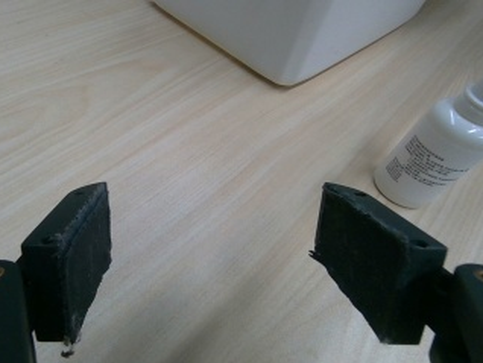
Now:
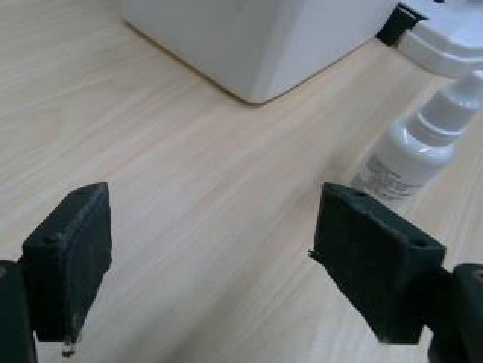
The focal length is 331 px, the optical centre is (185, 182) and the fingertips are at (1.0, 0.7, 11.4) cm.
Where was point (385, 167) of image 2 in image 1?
[427, 150]
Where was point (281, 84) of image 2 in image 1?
[313, 66]
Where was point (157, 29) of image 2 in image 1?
[184, 9]
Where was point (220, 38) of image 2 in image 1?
[251, 17]
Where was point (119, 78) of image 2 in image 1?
[145, 57]
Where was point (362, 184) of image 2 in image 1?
[399, 168]
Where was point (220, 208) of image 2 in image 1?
[250, 189]
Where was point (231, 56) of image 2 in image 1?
[262, 36]
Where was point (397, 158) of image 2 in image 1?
[441, 139]
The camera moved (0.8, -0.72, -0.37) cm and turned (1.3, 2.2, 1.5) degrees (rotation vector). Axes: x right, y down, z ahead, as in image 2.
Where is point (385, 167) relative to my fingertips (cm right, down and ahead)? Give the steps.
Match in image 1: (427, 150)
Lens distortion: small
Corrected for the turn = (427, 150) rotated by (-1.3, -2.2, -1.5) degrees = (407, 152)
Parallax in x = 407 - 385 = 22 px
Pixels from centre = 407 - 185 = 222 px
Depth = (focal length * move right - pixels from centre * move ahead) / parallax = (331 * 0.8 - 222 * (-0.37)) / 22 = (264.8 - (-82.14)) / 22 = 346.94 / 22 = 15.8 cm
Right of the camera = (x - centre x) * depth / focal length = (385 - 185) * 15.8 / 331 = 9.5 cm
Down from the camera = (y - centre y) * depth / focal length = (167 - 182) * 15.8 / 331 = -0.7 cm
Offset = (right, down, depth) - fingertips = (9.5, -0.7, 15.8) - (1.0, 0.7, 11.4) = (8.5, -1.4, 4.4) cm
Is that point where the fingertips would close? no
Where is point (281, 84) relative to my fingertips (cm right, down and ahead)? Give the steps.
Match in image 1: (313, 66)
Lens distortion: small
Corrected for the turn = (313, 66) rotated by (-1.3, -2.2, -1.5) degrees = (295, 73)
Parallax in x = 295 - 281 = 14 px
Pixels from centre = 295 - 185 = 110 px
Depth = (focal length * move right - pixels from centre * move ahead) / parallax = (331 * 0.8 - 110 * (-0.37)) / 14 = (264.8 - (-40.7)) / 14 = 305.5 / 14 = 21.8 cm
Right of the camera = (x - centre x) * depth / focal length = (281 - 185) * 21.8 / 331 = 6.3 cm
Down from the camera = (y - centre y) * depth / focal length = (84 - 182) * 21.8 / 331 = -6.5 cm
Offset = (right, down, depth) - fingertips = (6.3, -6.5, 21.8) - (1.0, 0.7, 11.4) = (5.3, -7.2, 10.4) cm
Is that point where the fingertips would close? no
